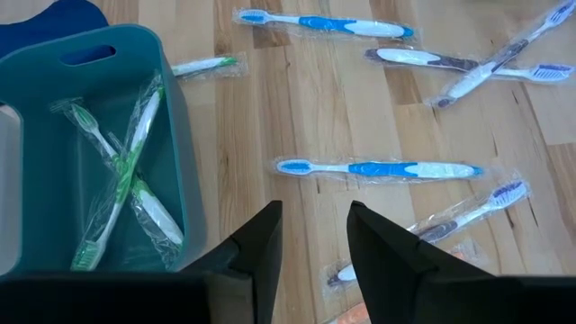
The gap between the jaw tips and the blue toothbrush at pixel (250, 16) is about 28.0 centimeters.
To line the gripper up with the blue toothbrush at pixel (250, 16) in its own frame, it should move 5.2 centimeters left and 9.3 centimeters up.
